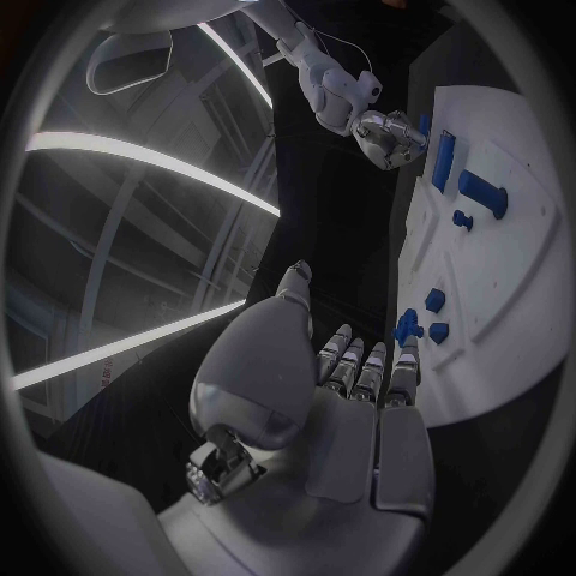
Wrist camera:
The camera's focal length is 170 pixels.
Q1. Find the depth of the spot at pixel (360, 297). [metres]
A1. 1.16 meters

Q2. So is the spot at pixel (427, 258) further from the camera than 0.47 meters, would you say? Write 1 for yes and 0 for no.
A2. 0

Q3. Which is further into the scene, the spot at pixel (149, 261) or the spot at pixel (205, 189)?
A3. the spot at pixel (205, 189)

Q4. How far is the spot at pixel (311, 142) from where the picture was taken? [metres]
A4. 1.20 meters

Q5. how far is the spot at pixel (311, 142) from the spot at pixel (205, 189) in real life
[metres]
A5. 1.87 meters

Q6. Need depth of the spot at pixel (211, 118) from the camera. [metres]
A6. 2.00 meters

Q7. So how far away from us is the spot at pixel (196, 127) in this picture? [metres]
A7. 1.88 meters

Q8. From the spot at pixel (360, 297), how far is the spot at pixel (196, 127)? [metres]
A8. 3.04 meters

